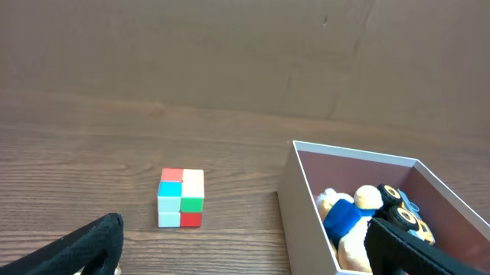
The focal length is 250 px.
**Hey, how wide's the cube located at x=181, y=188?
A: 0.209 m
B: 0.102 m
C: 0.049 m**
C

